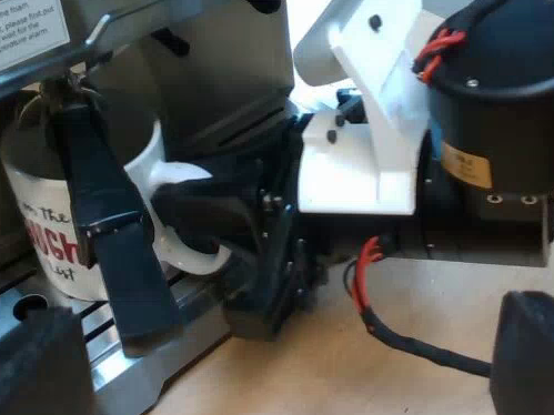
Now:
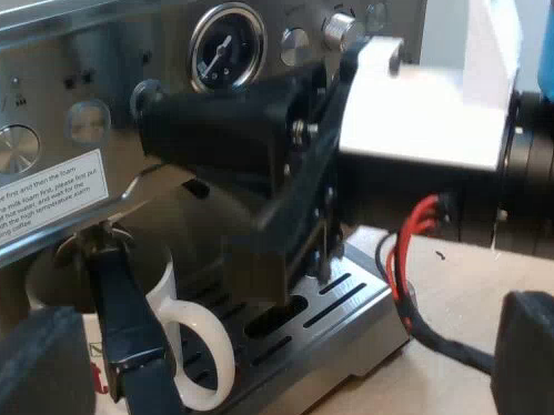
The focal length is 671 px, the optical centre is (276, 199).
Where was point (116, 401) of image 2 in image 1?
[89, 267]
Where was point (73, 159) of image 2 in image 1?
out of view
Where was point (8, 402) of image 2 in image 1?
on the gripper
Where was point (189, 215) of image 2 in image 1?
[169, 79]
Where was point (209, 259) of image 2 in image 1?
[192, 127]
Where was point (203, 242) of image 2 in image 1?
[185, 109]
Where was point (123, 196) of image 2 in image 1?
[88, 42]
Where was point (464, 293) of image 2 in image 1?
hidden
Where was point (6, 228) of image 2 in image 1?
out of view
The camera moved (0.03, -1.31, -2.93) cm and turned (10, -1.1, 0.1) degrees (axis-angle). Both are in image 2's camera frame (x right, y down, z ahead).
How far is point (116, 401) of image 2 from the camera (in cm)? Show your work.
In image 1: (89, 267)
Lens distortion: small
Corrected for the turn = (89, 267) rotated by (-10, 1.1, -0.1) degrees = (97, 388)
Parallax in x = 97 - 116 = -19 px
Pixels from centre = 97 - 276 = -179 px
Depth = (focal length · move right - pixels from centre · move ahead) / parallax = (671 · 0.03 - (-179) · (-2.93)) / (-19) = (20.13 - 524.47) / (-19) = -504.34 / (-19) = 26.5 cm
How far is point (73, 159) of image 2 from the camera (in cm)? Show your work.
In image 1: out of view, so can't triangulate
Depth by eye ≈ 27.0 cm
